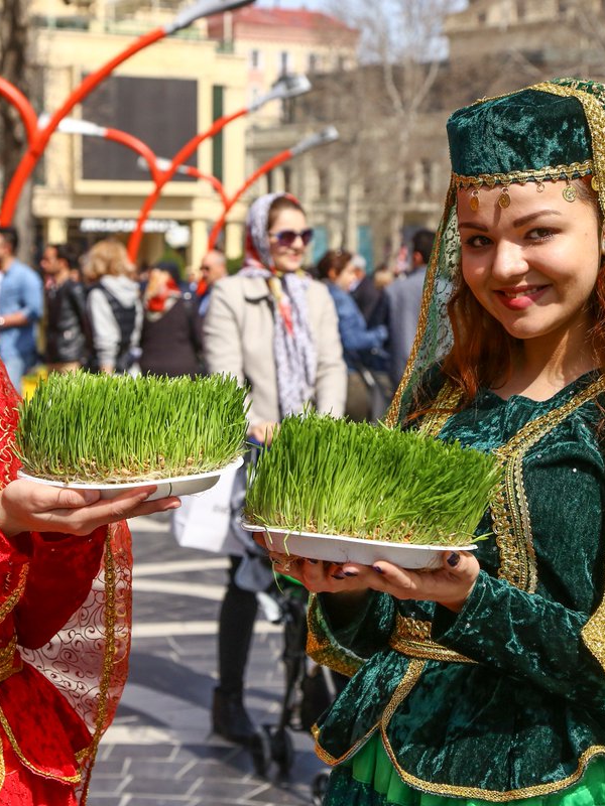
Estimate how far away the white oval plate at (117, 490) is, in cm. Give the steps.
Edges: (20, 477), (243, 462)
Real size: about 30.5 cm
Apparent size = sqrt((243 - 20)^2 + (477 - 462)^2) = 224 px
Focal length: about 1380 px
Depth = focal length * real size / apparent size = 1380 * 30.5 / 224 = 187.9 cm
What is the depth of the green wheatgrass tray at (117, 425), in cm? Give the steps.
Edges: (16, 433), (245, 437)
Real size: about 31.3 cm
Apparent size = sqrt((245 - 16)^2 + (437 - 433)^2) = 229 px
Depth = focal length * real size / apparent size = 1380 * 31.3 / 229 = 188.6 cm
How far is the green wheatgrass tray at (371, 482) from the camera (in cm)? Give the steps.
Edges: (252, 472), (484, 514)
Real size: about 32.5 cm
Apparent size = sqrt((484 - 252)^2 + (514 - 472)^2) = 236 px
Depth = focal length * real size / apparent size = 1380 * 32.5 / 236 = 190.0 cm
